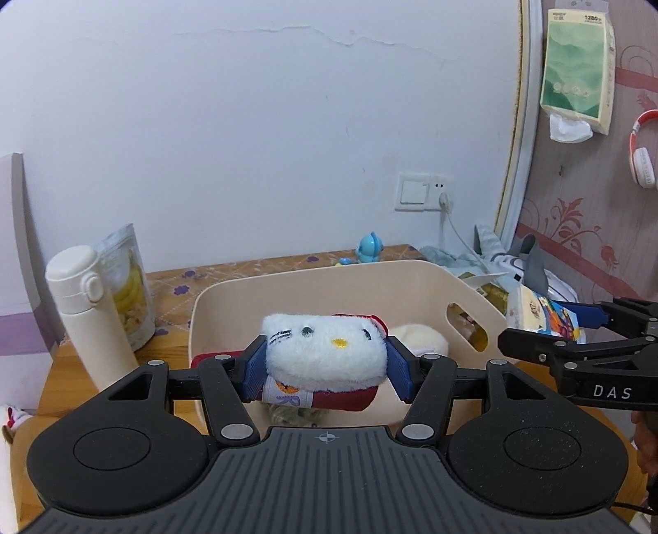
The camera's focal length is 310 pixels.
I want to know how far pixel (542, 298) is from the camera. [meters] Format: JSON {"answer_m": 0.184}
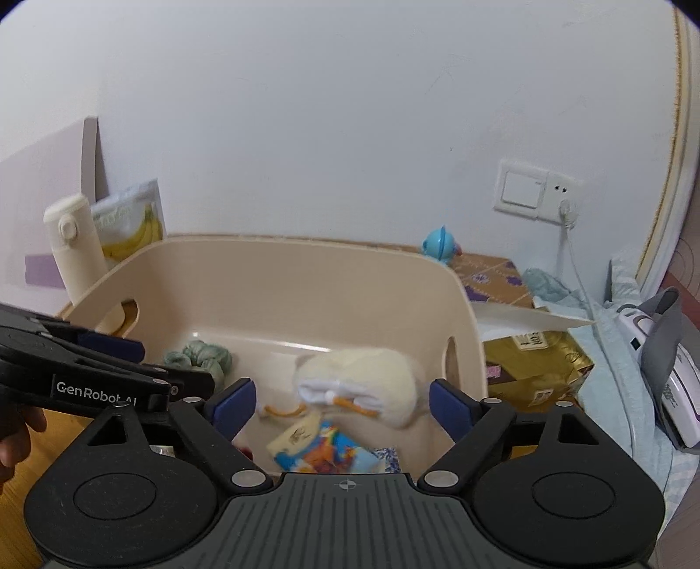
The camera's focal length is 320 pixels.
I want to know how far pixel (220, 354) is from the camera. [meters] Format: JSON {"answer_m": 0.297}
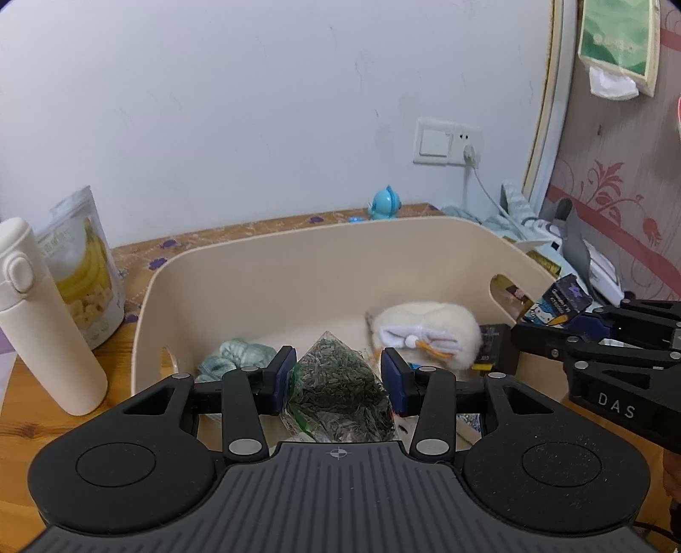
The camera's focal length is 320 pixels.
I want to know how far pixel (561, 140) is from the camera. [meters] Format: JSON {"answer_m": 0.604}
